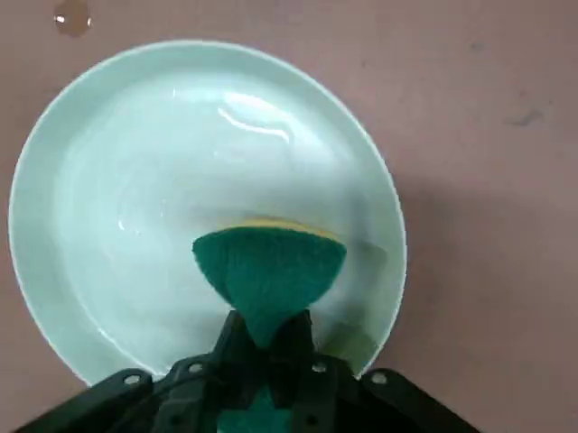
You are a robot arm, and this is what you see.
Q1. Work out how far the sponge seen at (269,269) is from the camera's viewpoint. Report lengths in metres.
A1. 0.13 m

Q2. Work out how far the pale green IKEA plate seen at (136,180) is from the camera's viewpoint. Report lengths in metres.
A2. 0.17 m

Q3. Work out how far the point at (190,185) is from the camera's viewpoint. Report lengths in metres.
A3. 0.17 m

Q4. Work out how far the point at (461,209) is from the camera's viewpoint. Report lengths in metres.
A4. 0.16 m

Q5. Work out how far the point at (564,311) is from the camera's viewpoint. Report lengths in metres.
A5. 0.16 m

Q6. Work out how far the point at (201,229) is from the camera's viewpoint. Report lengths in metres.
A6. 0.17 m

